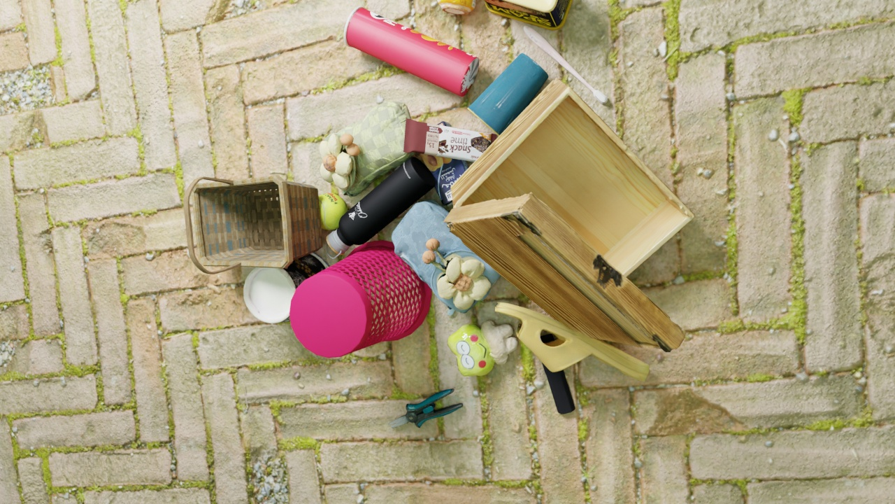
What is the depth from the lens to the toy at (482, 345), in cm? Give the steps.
Edges: (448, 345), (518, 345)
Physical size across the view ≈ 12.0 cm
Size in pixels = 518 - 448 = 70 px
Focal length ≈ 640 px
Depth = focal length · physical size / size in pixels = 640 · 12.0 / 70 = 109.7 cm
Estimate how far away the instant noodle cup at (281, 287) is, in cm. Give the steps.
Edges: (313, 253), (261, 321)
Physical size across the view ≈ 15.4 cm
Size in pixels = √((313 - 261)² + (321 - 253)²) = 86 px
Depth = focal length · physical size / size in pixels = 640 · 15.4 / 86 = 114.6 cm
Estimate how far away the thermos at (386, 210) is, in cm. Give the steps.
Edges: (328, 247), (427, 167)
Physical size across the view ≈ 21.5 cm
Size in pixels = √((427 - 328)² + (247 - 167)²) = 127 px
Depth = focal length · physical size / size in pixels = 640 · 21.5 / 127 = 108.3 cm
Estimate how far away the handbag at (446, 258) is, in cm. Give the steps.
Edges: (405, 213), (481, 300)
Physical size across the view ≈ 18.8 cm
Size in pixels = √((481 - 405)² + (300 - 213)²) = 116 px
Depth = focal length · physical size / size in pixels = 640 · 18.8 / 116 = 103.7 cm
